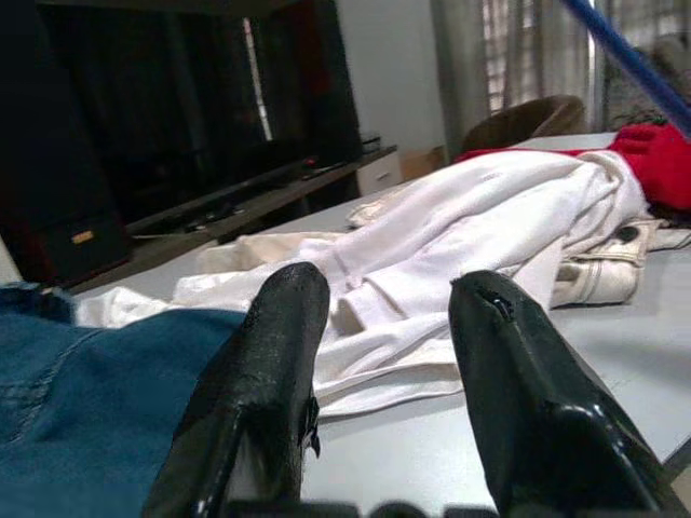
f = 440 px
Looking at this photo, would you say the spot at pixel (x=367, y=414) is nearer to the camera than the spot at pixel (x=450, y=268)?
yes
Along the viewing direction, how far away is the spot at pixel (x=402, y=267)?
Estimated at 13.3 inches.
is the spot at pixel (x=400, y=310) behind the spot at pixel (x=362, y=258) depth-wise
no
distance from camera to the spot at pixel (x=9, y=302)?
Looks like 11.8 inches.
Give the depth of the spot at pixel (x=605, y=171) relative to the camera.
Looks like 16.8 inches.
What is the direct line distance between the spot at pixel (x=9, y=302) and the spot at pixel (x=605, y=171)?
The distance is about 20.3 inches.
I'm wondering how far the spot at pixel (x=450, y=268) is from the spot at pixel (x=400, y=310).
2.3 inches or so.
